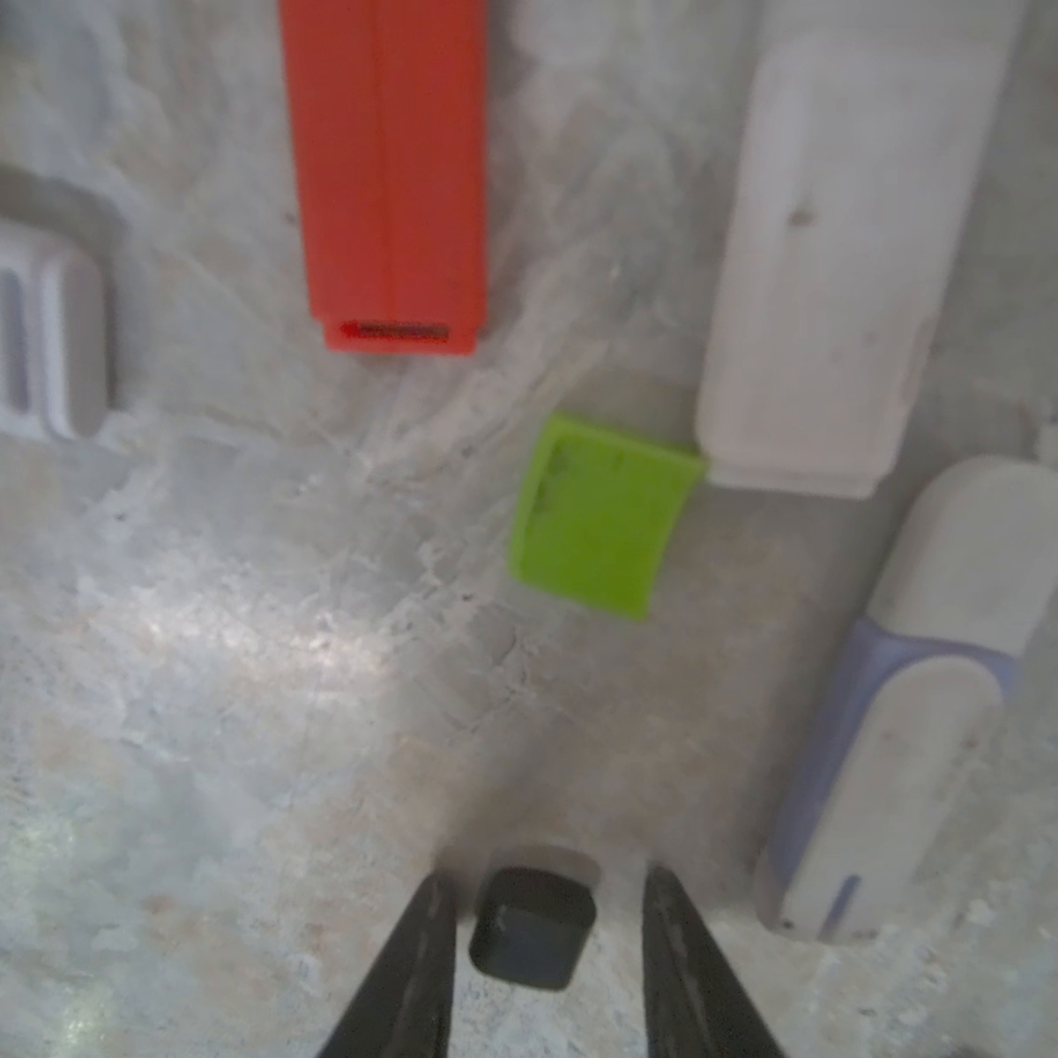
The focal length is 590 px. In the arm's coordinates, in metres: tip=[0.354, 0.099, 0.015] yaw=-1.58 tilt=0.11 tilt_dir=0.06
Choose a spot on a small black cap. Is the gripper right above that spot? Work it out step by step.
Small black cap: at (531, 932)
Going straight down, the gripper lands at: (552, 899)
Offset right in the picture ~ -0.003 m
Offset up in the picture ~ -0.001 m
Picture right, in the arm's axes = (cos(yaw), sin(yaw)) = (cos(-1.58), sin(-1.58)) = (-0.009, -1.000)
Picture up, in the arm's axes = (-sin(yaw), cos(yaw)) = (1.000, -0.009)
Move = offset right * picture right + offset up * picture up = -0.003 * (-0.009, -1.000) + (-0.001) * (1.000, -0.009) = (-0.001, 0.003) m
New position = tip + move = (0.354, 0.099) + (-0.001, 0.003) = (0.353, 0.102) m
Distance to move = sqrt((-0.001)**2 + 0.003**2) = 0.003 m
Lined up (within 0.02 m)? 0.003 < 0.02, so yes
